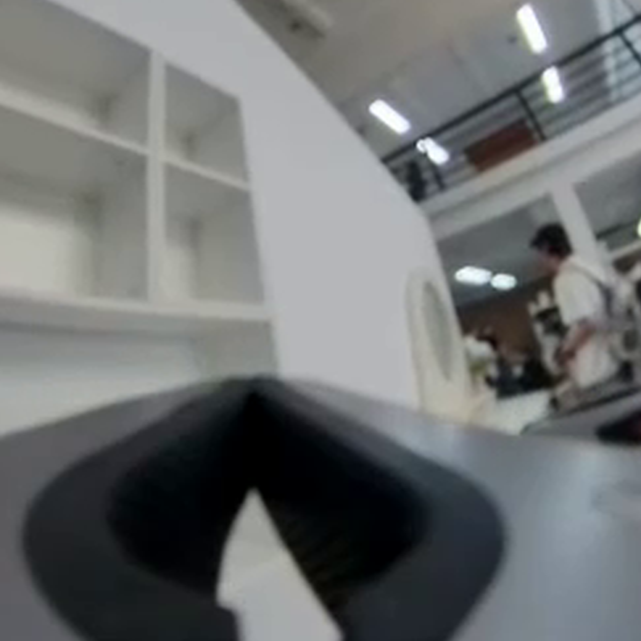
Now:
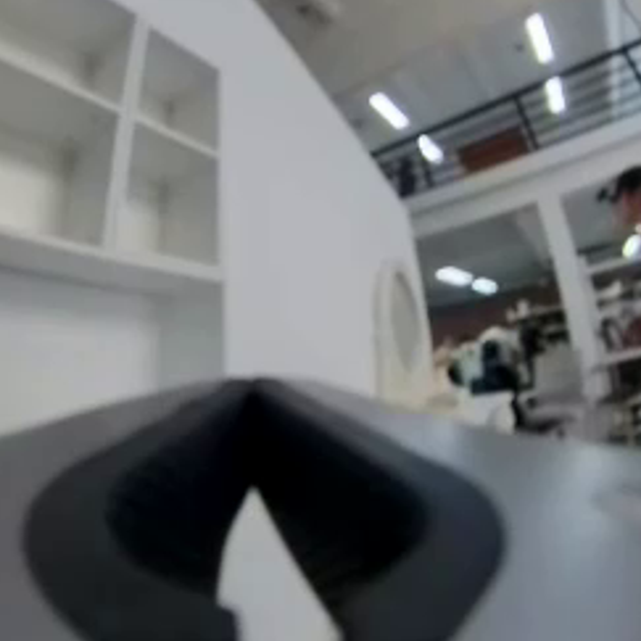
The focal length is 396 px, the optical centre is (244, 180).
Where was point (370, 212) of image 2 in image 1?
[392, 224]
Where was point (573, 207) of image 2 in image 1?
[586, 193]
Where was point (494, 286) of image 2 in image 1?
[513, 280]
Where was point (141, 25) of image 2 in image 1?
[157, 59]
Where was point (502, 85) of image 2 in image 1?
[500, 80]
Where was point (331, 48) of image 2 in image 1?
[326, 61]
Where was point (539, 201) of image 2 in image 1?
[552, 192]
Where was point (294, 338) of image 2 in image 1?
[337, 365]
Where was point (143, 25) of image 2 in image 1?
[159, 59]
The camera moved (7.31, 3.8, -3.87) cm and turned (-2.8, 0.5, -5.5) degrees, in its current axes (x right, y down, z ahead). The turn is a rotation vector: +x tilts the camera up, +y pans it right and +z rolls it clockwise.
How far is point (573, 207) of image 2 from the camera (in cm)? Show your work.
Match in image 1: (586, 193)
Lens distortion: too large to triangulate
Depth by eye ≈ 388.0 cm
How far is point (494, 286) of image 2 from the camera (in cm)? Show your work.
Match in image 1: (513, 280)
Lens distortion: too large to triangulate
Depth by eye ≈ 663.2 cm
